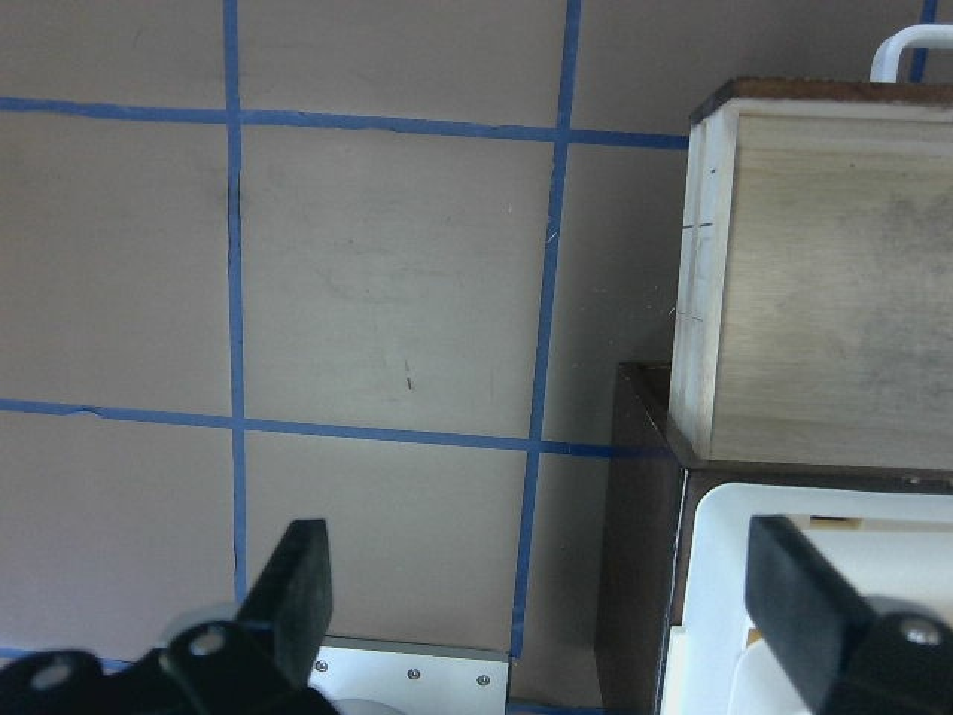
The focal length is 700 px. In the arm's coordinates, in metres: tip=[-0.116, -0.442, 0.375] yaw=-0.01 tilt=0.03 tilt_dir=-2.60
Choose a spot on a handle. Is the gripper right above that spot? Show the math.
Handle: at (920, 36)
Going straight down, the gripper lands at: (529, 295)
Offset right in the image ≈ 0.192 m
Offset up in the image ≈ 0.146 m
Image right, in the arm's axes = (cos(yaw), sin(yaw)) = (cos(-0.01), sin(-0.01)) = (1.000, -0.010)
Image up, in the arm's axes = (-sin(yaw), cos(yaw)) = (0.010, 1.000)
Move = offset right × image right + offset up × image up = 0.192 × (1.000, -0.010) + 0.146 × (0.010, 1.000) = (0.193, 0.144) m
New position = tip + move = (-0.116, -0.442) + (0.193, 0.144) = (0.077, -0.298) m
Distance to move = √(0.193² + 0.144²) = 0.241 m
Lined up (within 0.02 m)? 0.241 ≥ 0.02, so no
